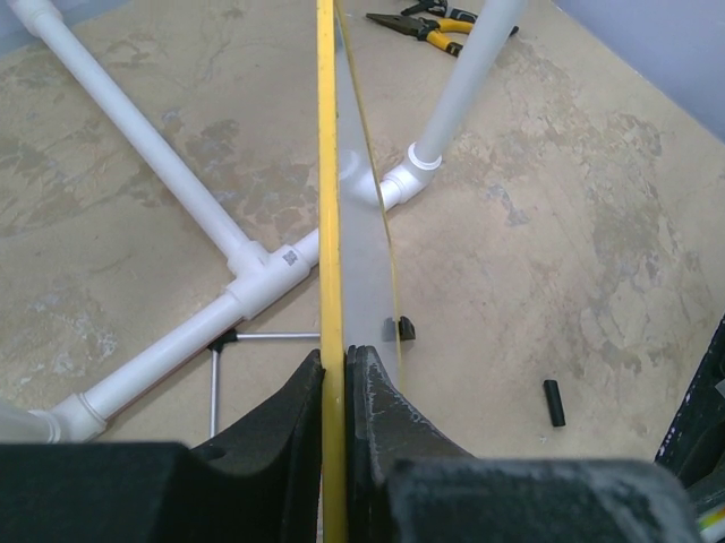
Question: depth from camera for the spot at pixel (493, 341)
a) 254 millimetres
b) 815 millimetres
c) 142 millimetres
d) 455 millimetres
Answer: d) 455 millimetres

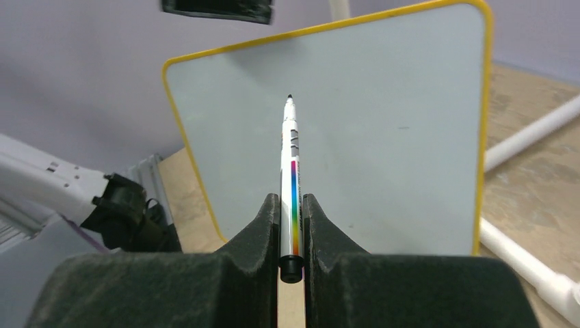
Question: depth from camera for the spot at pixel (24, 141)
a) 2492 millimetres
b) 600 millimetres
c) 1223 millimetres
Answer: b) 600 millimetres

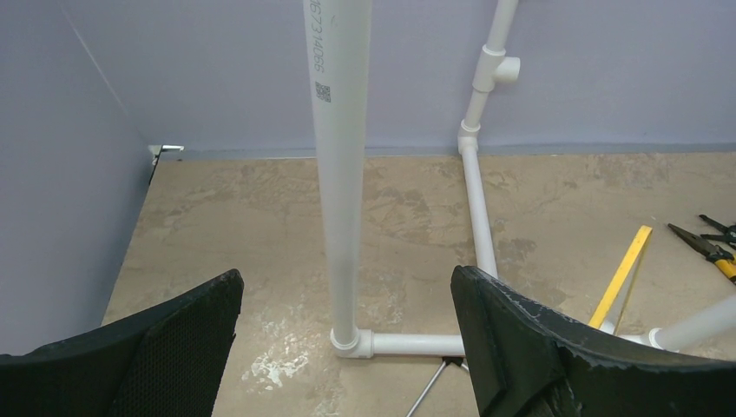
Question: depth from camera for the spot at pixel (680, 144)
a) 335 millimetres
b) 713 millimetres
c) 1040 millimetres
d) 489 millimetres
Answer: b) 713 millimetres

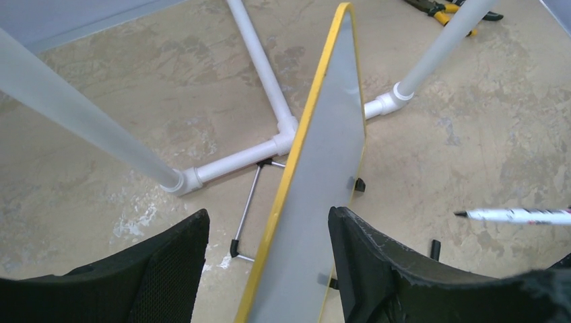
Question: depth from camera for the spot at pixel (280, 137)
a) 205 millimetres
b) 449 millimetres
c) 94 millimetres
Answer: b) 449 millimetres

